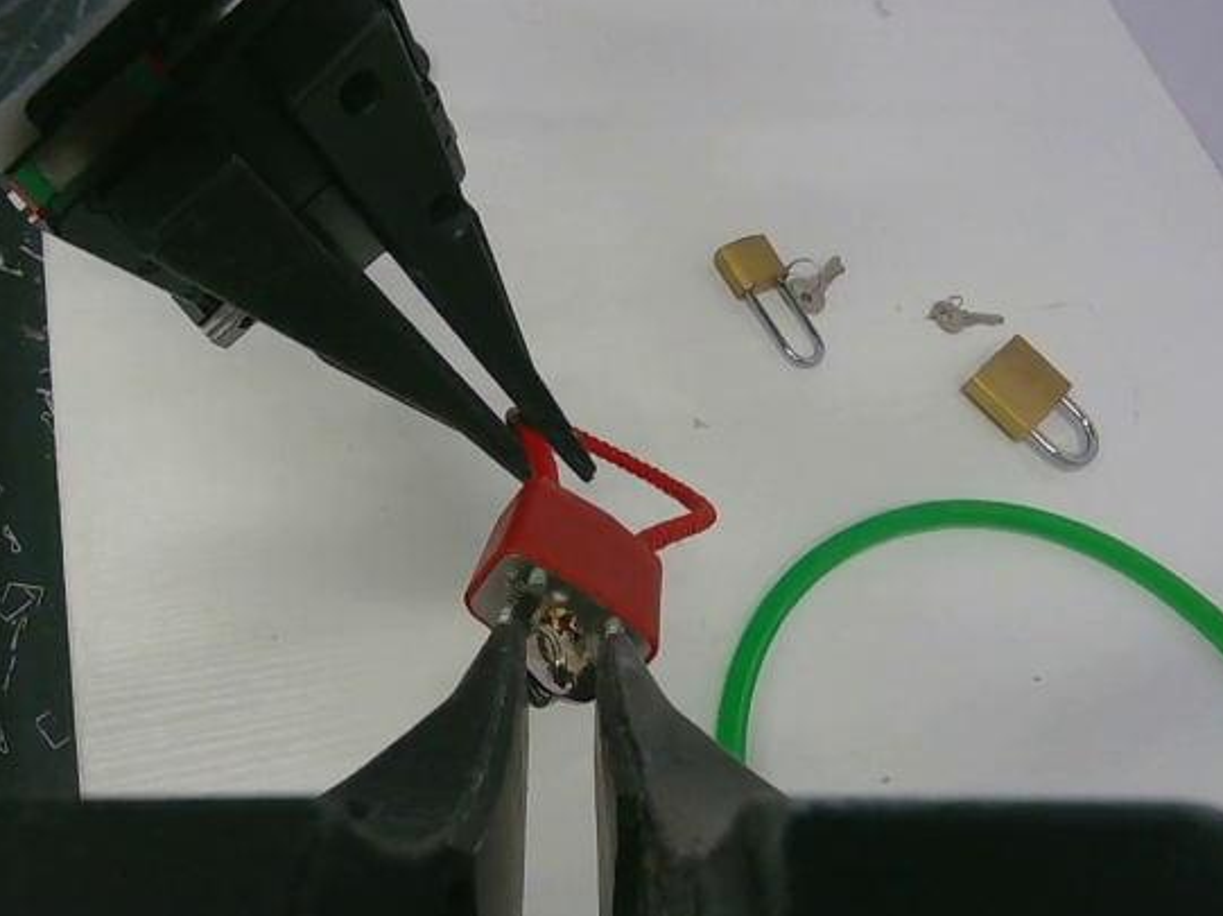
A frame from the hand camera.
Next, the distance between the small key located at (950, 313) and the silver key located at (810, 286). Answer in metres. It comes to 0.083 metres.
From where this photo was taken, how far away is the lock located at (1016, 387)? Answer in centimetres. Maybe 44.0 centimetres.
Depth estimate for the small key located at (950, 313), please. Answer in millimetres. The depth is 466 millimetres.
